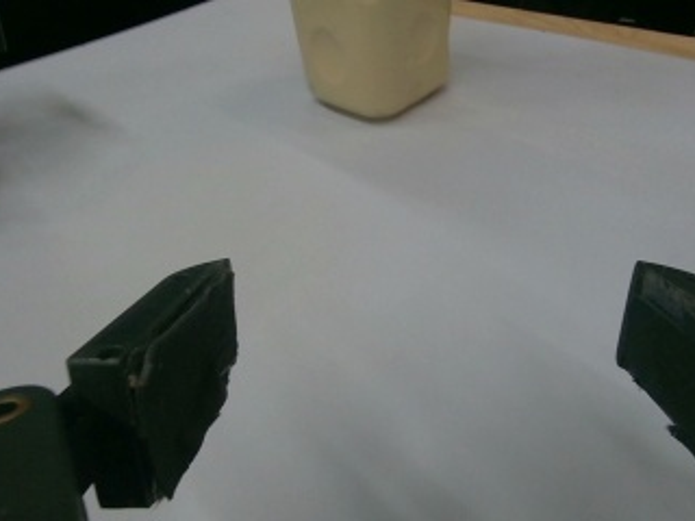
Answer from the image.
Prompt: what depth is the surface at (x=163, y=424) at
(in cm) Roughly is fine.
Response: 7 centimeters.

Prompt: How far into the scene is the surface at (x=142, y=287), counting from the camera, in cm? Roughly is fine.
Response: 23 centimeters.

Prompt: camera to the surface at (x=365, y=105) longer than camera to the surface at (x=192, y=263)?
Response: Yes.

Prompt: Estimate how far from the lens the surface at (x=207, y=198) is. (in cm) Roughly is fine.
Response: 28 centimeters.

